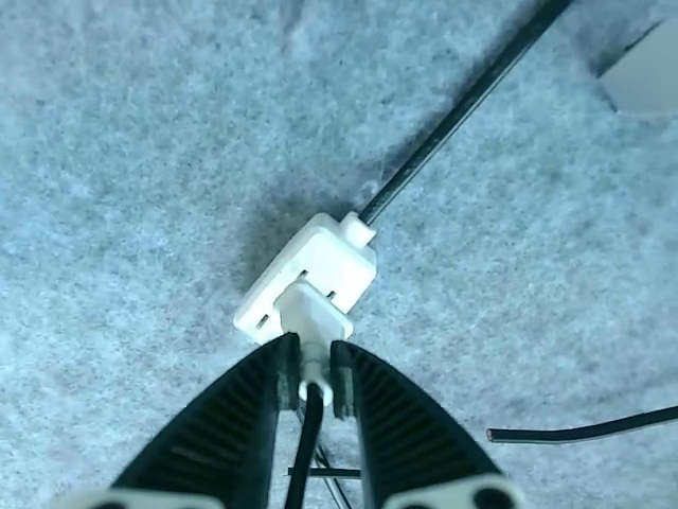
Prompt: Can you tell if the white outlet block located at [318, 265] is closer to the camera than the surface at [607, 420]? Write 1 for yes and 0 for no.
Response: 1

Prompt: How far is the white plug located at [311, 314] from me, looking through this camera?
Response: 14.0 cm

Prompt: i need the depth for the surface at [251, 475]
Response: 8.4 cm

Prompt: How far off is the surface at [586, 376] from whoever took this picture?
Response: 19.1 cm

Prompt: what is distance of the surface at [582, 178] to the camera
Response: 15.7 cm

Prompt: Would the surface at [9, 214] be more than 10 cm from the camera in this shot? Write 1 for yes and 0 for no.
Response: 1

